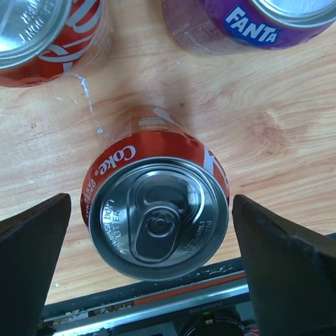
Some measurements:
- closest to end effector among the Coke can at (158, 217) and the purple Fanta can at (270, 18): the Coke can
